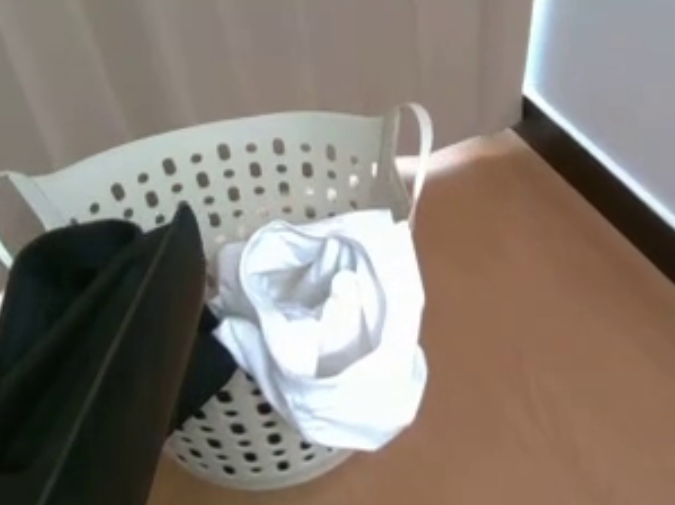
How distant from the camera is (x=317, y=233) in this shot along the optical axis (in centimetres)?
73.8

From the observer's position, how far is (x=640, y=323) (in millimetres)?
1062

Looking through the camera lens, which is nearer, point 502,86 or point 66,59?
point 66,59

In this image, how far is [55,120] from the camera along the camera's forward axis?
1036 millimetres

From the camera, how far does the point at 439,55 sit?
1215 millimetres

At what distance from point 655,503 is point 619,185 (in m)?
0.538

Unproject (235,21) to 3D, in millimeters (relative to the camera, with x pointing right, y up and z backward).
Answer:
(-135, 316, -1037)

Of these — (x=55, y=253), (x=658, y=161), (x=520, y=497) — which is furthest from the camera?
(x=658, y=161)

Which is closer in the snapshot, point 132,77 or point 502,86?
point 132,77

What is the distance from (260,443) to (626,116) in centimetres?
74.5

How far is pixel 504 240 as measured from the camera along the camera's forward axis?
4.000 feet

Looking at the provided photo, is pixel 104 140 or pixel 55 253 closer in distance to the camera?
pixel 55 253

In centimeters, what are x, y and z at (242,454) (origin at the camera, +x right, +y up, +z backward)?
(-10.3, -22.6, -83.5)

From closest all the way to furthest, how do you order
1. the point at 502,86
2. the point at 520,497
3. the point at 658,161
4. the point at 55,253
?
the point at 55,253
the point at 520,497
the point at 658,161
the point at 502,86

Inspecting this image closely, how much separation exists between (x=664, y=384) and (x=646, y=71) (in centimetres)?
45.6

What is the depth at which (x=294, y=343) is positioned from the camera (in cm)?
64.4

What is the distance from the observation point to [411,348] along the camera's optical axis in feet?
2.051

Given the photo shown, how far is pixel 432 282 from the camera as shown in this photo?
1157 millimetres

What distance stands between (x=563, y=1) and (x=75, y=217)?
81.3 cm

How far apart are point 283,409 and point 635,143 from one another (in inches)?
30.34

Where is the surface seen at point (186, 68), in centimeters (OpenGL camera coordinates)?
(-20.4, 25.3, -105.1)

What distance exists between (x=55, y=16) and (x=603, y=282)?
85.8 cm

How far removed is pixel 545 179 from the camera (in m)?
1.331
